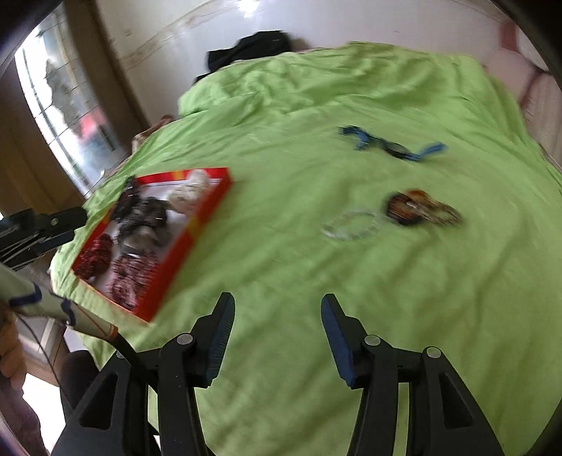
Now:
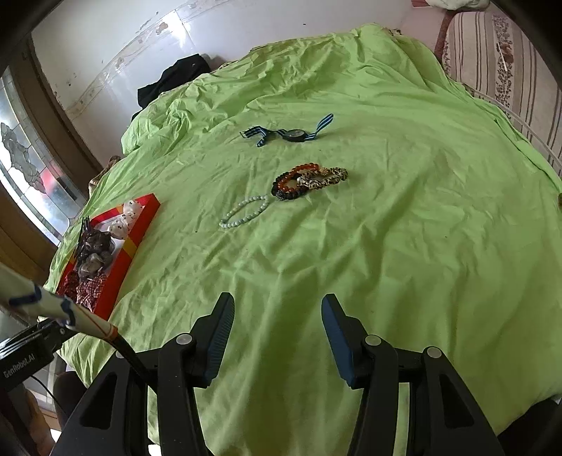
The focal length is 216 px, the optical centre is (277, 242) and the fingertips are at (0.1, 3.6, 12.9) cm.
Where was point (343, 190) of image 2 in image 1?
[450, 230]
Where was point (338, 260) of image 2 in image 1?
[457, 310]
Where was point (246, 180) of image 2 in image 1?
[349, 186]
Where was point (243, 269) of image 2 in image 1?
[362, 298]
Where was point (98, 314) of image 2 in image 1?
[139, 308]
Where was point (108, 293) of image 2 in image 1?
[160, 282]
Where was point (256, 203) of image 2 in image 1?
[366, 218]
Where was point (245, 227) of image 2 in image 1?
[358, 245]
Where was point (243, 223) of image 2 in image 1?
[354, 239]
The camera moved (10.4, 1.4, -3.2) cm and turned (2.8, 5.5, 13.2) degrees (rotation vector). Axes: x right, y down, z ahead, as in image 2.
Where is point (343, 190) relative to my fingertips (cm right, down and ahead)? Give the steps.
Same point in image 1: (450, 230)
Lens distortion: too large to triangulate
Depth: about 24.7 cm
Right of the camera: about 7.9 cm
Down from the camera: about -6.3 cm
Offset = (right, down, depth) - fingertips = (7.9, -6.3, 24.7) - (0.1, 3.6, 12.9) = (7.8, -9.9, 11.8) cm
Between the fingers? no
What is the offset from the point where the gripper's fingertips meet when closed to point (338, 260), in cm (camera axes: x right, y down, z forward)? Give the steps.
Same point in image 1: (457, 310)
Lens distortion: too large to triangulate
Depth: about 18.4 cm
Right of the camera: about 5.4 cm
Down from the camera: about 1.6 cm
Offset = (right, down, depth) - fingertips = (5.4, 1.6, 18.4) - (0.1, 3.6, 12.9) = (5.3, -2.0, 5.5) cm
Between the fingers? no
